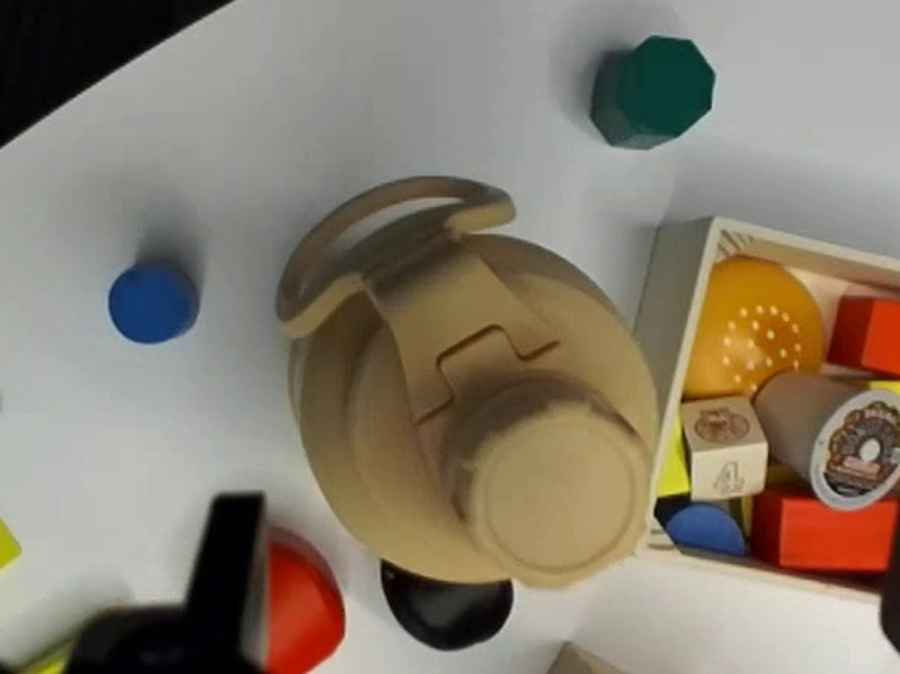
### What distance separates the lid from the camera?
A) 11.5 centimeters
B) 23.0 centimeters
B)

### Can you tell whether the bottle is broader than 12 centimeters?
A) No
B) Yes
A)

